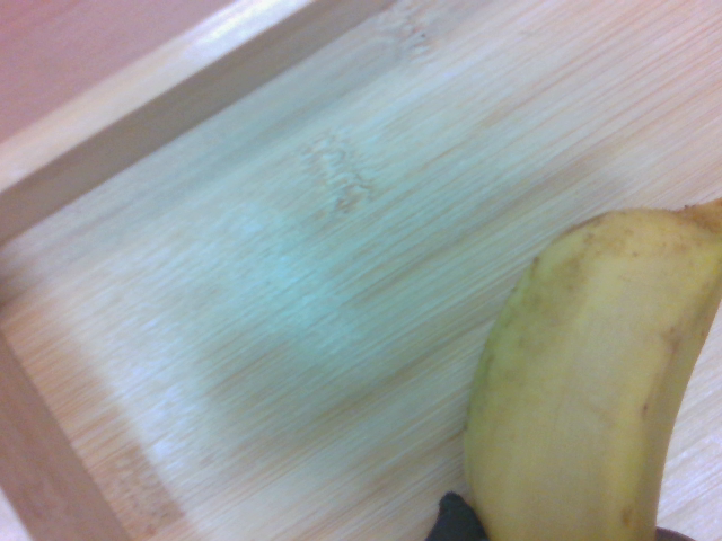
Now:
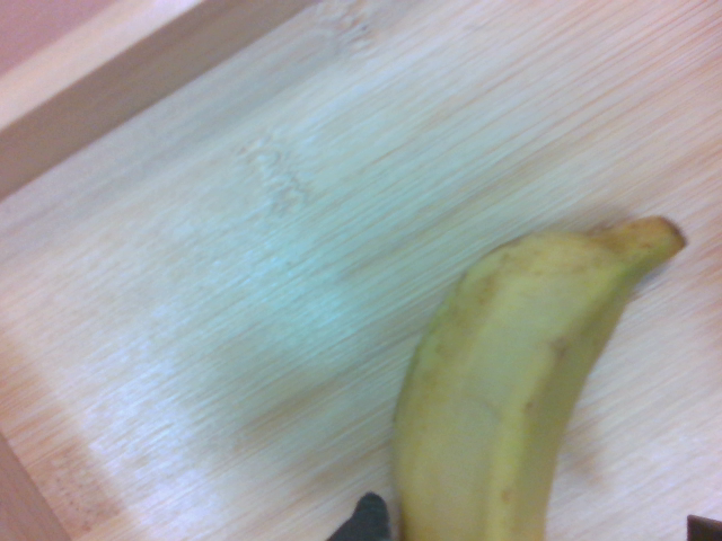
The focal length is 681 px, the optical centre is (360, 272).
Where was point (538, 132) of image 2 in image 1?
[592, 128]
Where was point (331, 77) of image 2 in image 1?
[393, 81]
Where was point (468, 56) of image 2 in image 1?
[523, 58]
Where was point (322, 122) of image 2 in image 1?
[385, 124]
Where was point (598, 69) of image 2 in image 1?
[647, 67]
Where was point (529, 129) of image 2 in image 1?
[583, 125]
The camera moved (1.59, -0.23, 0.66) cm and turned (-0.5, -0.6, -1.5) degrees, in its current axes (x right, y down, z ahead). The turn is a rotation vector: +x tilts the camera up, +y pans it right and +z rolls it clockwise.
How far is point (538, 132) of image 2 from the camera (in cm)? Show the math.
Match in image 1: (592, 128)
Lens distortion: small
Without the rotation = (592, 128) rotated by (0.5, 0.6, 1.5) degrees = (604, 127)
Shift in x = 604 - 538 = 66 px
Pixels from centre = 604 - 360 = 244 px
Depth = (focal length * move right - pixels from centre * move ahead) / shift = (681 * 1.59 - 244 * 0.66) / 66 = (1082.79 - 161.04) / 66 = 921.75 / 66 = 14.0 cm
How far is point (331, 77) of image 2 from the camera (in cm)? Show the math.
Match in image 1: (393, 81)
Lens distortion: small
Without the rotation = (393, 81) rotated by (0.5, 0.6, 1.5) degrees = (405, 75)
Shift in x = 405 - 331 = 74 px
Pixels from centre = 405 - 360 = 45 px
Depth = (focal length * move right - pixels from centre * move ahead) / shift = (681 * 1.59 - 45 * 0.66) / 74 = (1082.79 - 29.7) / 74 = 1053.09 / 74 = 14.2 cm
